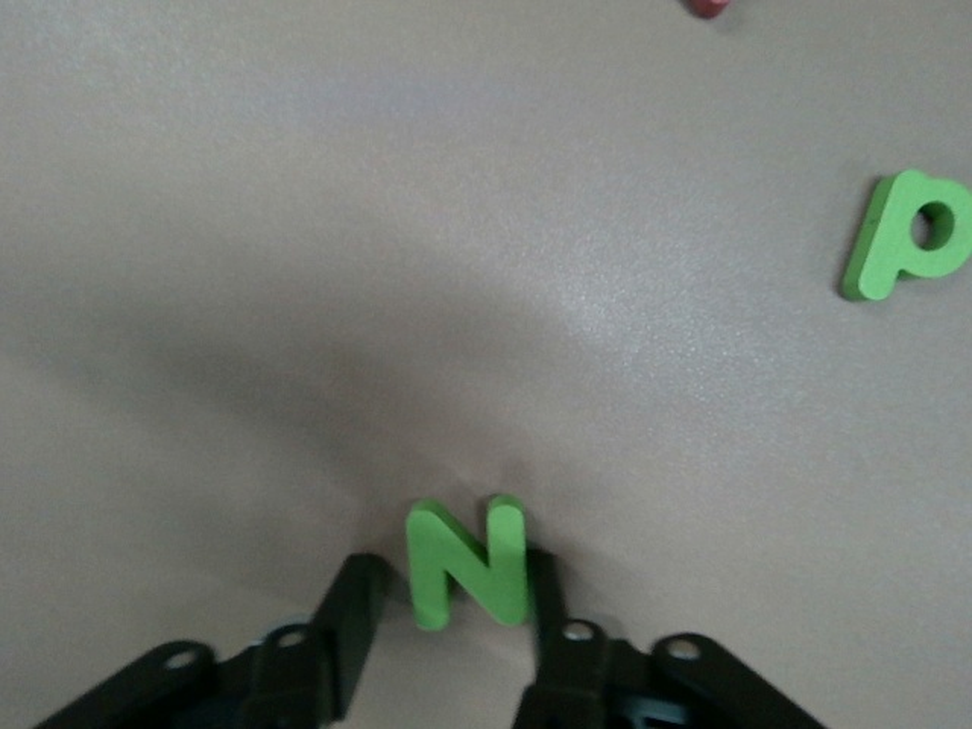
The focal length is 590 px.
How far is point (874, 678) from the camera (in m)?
0.155
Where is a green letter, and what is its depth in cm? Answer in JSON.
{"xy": [444, 550], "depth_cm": 14.4}
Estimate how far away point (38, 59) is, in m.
0.143
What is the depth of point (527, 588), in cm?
14.6
